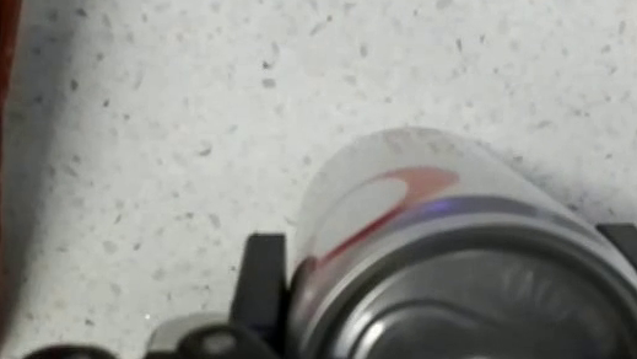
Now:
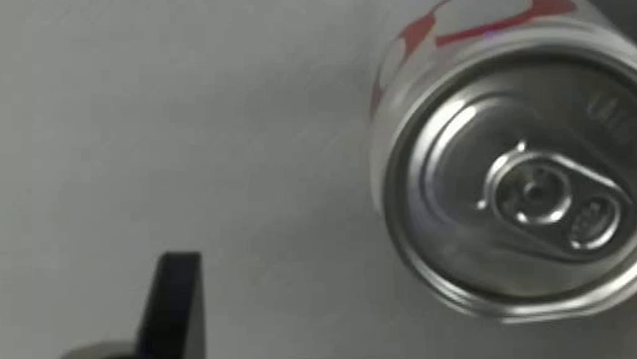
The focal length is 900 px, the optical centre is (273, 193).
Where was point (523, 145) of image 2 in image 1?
moved
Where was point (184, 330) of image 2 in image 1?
on the gripper
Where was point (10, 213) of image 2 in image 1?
out of view
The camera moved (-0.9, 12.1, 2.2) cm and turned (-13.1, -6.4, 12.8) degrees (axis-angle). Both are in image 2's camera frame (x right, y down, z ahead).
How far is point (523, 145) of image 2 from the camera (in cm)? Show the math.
Match in image 1: it moved, so can't triangulate
Depth by eye ≈ 16.0 cm
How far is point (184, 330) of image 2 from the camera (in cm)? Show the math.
Match in image 1: it moves with the camera, so can't triangulate
Depth by eye ≈ 13.1 cm
